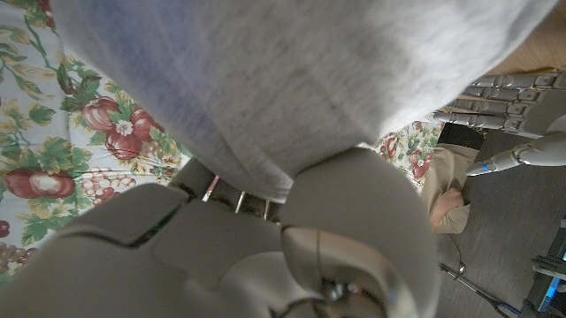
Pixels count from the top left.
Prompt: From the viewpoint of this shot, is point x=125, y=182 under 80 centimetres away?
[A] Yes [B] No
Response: A

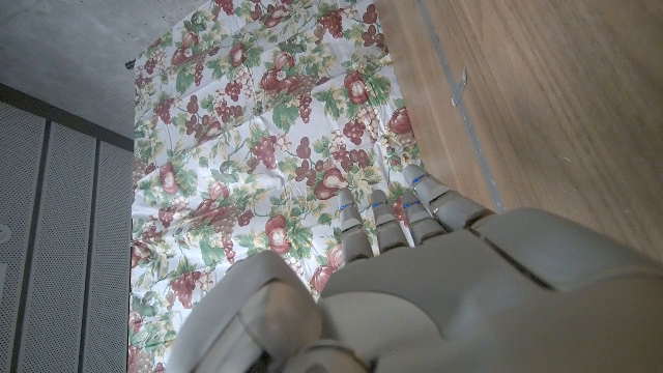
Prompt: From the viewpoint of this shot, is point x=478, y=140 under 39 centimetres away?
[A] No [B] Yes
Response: B

